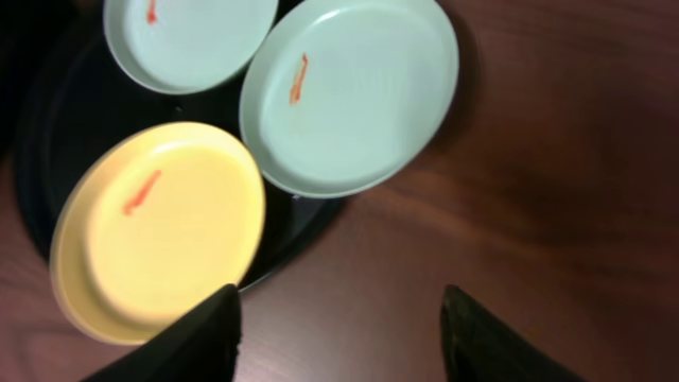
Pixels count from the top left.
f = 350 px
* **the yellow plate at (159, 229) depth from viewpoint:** 0.301 m.
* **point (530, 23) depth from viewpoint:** 0.296 m.
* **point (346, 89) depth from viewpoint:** 0.289 m.
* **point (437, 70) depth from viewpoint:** 0.244 m.
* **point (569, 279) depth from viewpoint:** 0.247 m.
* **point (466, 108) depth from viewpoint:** 0.289 m.
